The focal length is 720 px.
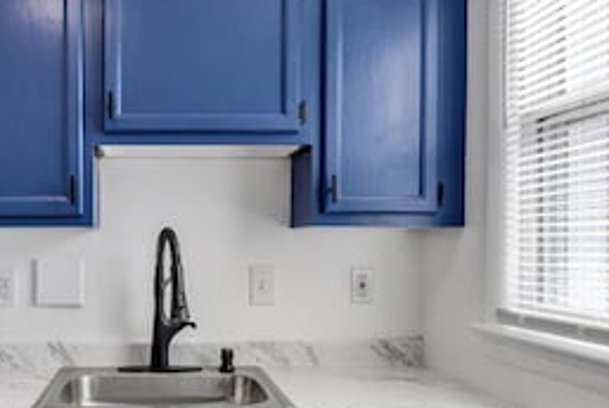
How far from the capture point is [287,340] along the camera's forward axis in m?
2.36

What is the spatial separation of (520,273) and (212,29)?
104 centimetres

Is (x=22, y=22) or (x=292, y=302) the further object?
(x=292, y=302)

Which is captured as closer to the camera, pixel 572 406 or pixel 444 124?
pixel 572 406

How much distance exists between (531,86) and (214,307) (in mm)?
1097

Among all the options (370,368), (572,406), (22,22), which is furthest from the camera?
(370,368)

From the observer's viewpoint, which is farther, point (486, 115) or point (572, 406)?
point (486, 115)

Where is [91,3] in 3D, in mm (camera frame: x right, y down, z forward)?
(-608, -570, 1997)

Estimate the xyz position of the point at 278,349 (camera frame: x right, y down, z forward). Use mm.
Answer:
(-95, 471, 2340)

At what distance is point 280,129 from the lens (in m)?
2.09

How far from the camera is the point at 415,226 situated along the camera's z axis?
2184mm

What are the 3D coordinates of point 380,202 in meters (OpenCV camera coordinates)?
(0.20, 0.00, 2.15)

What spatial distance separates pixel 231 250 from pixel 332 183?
0.43 meters

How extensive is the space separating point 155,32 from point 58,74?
0.30 m

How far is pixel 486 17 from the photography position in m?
2.14

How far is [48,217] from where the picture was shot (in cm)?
195

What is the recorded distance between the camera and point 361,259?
7.99ft

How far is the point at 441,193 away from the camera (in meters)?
2.20

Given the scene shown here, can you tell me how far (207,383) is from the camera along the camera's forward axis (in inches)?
85.9

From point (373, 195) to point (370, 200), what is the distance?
2cm

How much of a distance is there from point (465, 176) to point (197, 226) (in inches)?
31.7

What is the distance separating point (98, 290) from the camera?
2.24m

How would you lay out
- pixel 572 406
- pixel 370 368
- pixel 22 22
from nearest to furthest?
pixel 572 406 < pixel 22 22 < pixel 370 368
